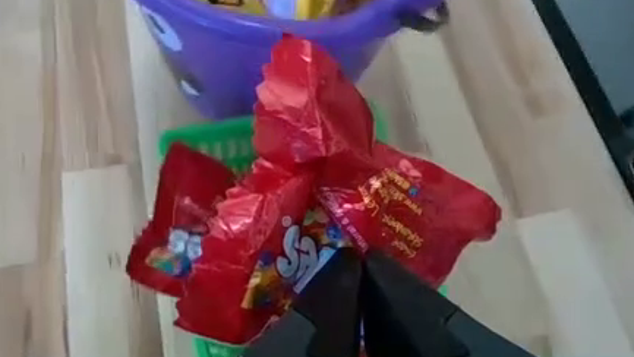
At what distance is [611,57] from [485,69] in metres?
0.137

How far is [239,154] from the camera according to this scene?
0.239 metres

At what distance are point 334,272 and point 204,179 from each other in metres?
0.137

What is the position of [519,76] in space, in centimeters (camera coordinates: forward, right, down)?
(35.0, 14.9, -7.5)

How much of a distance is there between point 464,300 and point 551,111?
15.9 centimetres

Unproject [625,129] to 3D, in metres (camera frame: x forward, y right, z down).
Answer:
(0.342, 0.225, -0.036)

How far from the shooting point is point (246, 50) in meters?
0.182

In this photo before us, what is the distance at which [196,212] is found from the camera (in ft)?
0.672

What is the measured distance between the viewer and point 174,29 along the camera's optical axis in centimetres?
19.3

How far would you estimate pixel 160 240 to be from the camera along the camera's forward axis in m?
0.194

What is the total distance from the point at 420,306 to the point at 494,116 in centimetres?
28.6

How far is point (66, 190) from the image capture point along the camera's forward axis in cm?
26.8

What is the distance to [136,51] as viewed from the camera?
314 mm

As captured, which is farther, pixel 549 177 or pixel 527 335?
pixel 549 177

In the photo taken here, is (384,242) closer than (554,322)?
Yes

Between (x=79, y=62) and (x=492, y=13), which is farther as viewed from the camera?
(x=492, y=13)

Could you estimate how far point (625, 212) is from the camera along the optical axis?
31.6 centimetres

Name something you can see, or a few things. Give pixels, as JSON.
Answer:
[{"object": "red candy", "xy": [296, 221]}]
